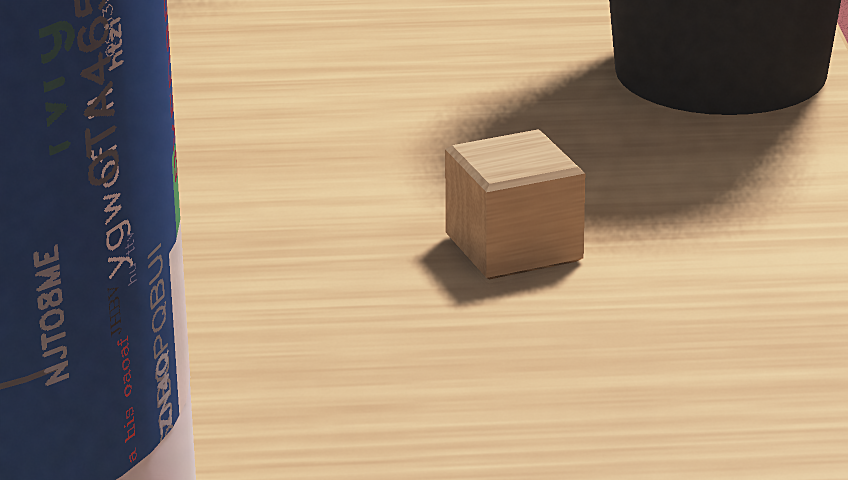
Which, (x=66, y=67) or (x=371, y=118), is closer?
(x=66, y=67)

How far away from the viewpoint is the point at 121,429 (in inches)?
15.13

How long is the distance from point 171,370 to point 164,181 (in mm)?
31

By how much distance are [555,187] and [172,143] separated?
0.478ft

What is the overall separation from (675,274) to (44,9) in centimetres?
21.0

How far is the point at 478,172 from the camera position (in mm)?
519

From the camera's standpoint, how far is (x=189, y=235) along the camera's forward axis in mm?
544

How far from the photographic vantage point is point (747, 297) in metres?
0.517

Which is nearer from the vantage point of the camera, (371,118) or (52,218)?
(52,218)

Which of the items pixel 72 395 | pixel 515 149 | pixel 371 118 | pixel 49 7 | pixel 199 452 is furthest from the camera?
pixel 371 118

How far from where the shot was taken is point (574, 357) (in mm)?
496

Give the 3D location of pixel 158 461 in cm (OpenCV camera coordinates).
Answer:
(-4.1, 3.4, 39.6)

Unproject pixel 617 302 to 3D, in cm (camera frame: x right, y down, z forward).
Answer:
(3.9, 1.3, 51.6)

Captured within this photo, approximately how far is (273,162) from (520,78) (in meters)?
0.072

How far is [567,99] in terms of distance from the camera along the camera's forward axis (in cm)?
60.3

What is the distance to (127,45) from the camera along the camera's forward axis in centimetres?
36.3

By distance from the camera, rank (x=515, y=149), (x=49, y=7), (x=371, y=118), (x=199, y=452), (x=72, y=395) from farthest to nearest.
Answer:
(x=371, y=118), (x=515, y=149), (x=199, y=452), (x=72, y=395), (x=49, y=7)

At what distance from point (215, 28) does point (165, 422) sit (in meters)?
0.260

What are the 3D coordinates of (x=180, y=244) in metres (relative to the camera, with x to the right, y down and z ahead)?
(-0.038, 0.001, 0.400)

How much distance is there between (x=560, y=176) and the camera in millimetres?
519

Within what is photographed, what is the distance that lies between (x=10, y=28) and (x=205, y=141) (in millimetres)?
241

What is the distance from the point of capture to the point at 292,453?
18.39 inches

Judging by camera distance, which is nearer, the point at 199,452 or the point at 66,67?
the point at 66,67
